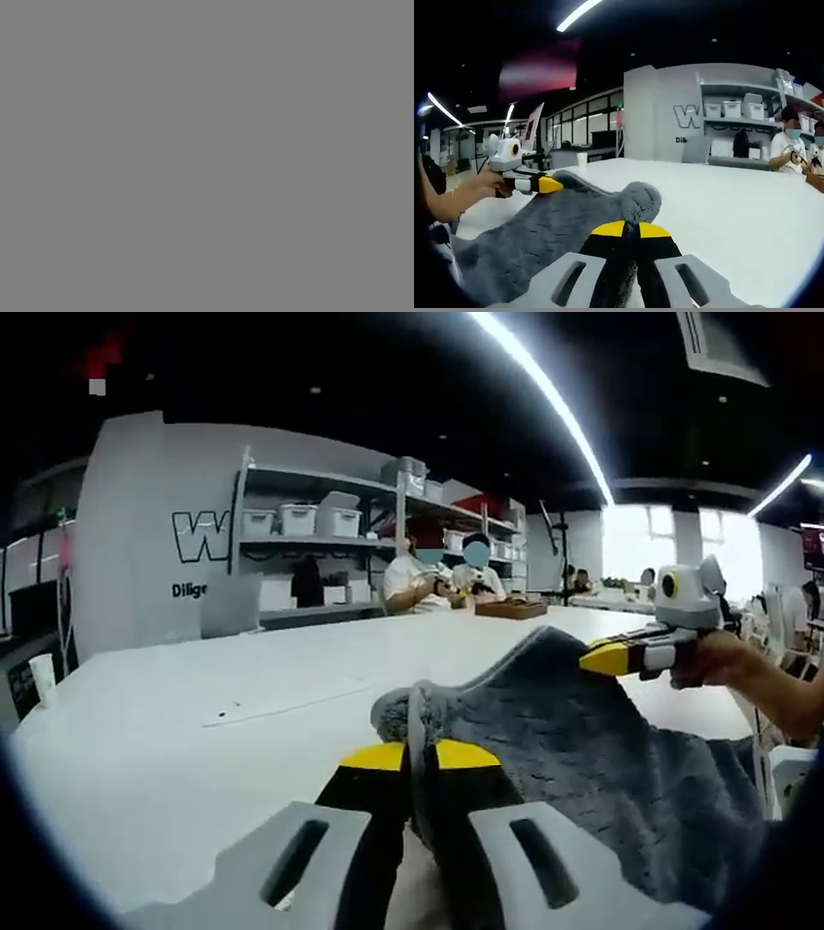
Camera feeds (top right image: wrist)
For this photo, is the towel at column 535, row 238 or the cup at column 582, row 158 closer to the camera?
The towel.
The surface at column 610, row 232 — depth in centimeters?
8.6 centimeters.
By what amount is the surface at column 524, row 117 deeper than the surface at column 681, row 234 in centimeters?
437.9 centimeters.
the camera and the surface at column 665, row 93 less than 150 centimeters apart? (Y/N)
N.
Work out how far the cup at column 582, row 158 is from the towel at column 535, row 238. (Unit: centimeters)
79.2 centimeters.
